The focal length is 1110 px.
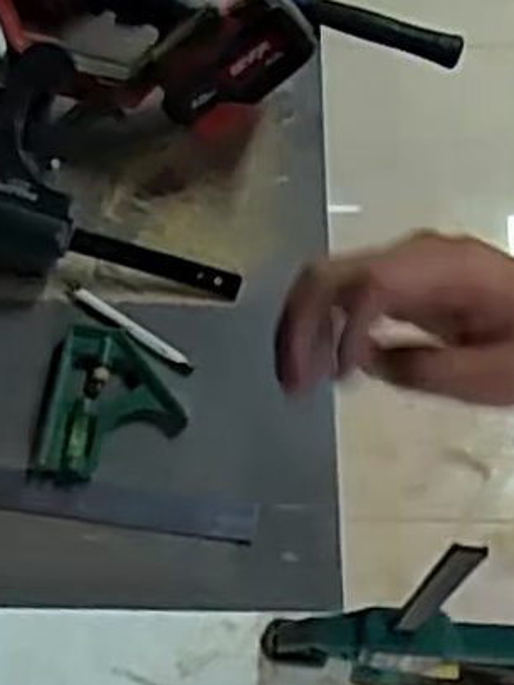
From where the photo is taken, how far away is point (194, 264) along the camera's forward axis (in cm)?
80.2

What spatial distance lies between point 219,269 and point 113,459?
15.5 centimetres

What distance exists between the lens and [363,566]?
149.3 cm

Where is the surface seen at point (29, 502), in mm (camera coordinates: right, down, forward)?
(-150, 104, 743)

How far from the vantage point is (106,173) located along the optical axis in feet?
2.705

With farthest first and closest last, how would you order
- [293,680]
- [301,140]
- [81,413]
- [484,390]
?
[301,140] > [81,413] > [293,680] > [484,390]

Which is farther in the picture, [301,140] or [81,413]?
[301,140]

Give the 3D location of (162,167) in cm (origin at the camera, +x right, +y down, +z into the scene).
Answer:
(-7.2, -13.2, 82.7)

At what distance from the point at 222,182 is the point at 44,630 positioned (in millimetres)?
342

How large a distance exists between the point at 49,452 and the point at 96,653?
131 millimetres

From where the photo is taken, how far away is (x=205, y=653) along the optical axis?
69.2cm

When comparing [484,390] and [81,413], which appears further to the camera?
[81,413]

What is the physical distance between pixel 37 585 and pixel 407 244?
369 millimetres

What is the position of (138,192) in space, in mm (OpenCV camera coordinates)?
(-90, -113, 828)

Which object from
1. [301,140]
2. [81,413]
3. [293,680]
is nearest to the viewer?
[293,680]

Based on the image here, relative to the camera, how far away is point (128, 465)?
75.0 centimetres

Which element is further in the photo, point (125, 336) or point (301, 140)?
point (301, 140)

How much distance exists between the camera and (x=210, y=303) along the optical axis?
0.797 metres

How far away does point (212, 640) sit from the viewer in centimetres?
69.5

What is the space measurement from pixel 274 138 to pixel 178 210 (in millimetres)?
97

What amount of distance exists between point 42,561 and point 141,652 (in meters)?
0.086

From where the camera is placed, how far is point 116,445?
75.5 centimetres

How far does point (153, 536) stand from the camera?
28.95 inches
